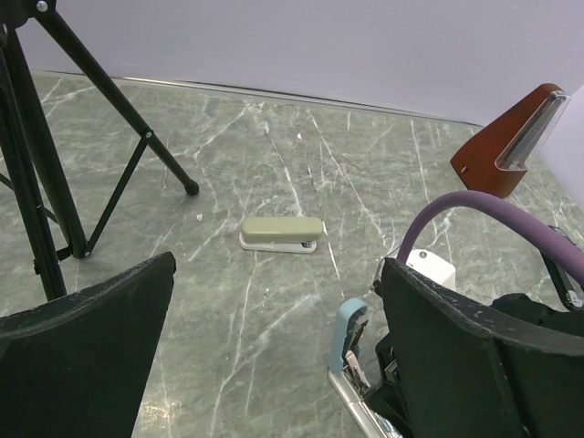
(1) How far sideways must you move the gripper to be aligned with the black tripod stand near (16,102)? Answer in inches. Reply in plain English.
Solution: Roughly 6.8 in to the left.
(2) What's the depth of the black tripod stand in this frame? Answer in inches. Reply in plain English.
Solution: It's about 8.9 in away.
